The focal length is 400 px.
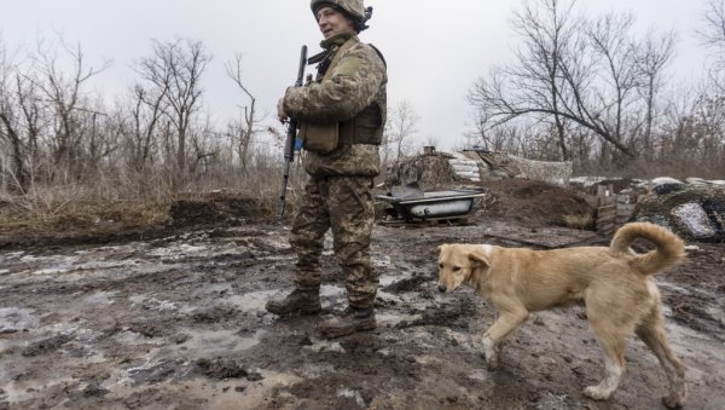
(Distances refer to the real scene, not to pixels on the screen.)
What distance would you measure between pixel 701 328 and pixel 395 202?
5801 millimetres

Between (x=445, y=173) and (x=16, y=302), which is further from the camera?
(x=445, y=173)

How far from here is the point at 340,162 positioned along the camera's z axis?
118 inches

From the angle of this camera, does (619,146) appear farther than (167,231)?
Yes

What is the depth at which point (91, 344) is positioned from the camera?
301 cm

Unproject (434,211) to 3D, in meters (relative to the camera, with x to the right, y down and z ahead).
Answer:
(1.59, 0.13, 8.95)

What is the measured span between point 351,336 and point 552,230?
734 cm

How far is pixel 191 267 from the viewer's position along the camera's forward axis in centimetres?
531

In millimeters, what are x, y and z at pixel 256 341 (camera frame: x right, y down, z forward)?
(-800, 1034, 3061)

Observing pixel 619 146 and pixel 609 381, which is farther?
pixel 619 146

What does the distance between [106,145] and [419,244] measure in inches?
603

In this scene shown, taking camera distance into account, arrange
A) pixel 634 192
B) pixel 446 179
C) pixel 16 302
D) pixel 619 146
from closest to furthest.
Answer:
1. pixel 16 302
2. pixel 634 192
3. pixel 446 179
4. pixel 619 146

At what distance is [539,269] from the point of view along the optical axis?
2693 millimetres

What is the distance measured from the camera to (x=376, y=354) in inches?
111

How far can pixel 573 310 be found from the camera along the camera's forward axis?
12.8ft

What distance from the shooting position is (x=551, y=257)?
2713 mm

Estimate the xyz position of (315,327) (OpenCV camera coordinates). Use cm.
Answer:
(-38, 99, 329)

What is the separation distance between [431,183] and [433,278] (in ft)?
35.1

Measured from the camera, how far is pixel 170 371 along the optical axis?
2.58m

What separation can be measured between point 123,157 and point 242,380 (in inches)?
597

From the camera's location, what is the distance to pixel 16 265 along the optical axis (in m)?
5.40

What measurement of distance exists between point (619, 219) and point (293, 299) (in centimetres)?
768

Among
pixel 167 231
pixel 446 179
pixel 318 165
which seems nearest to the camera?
pixel 318 165
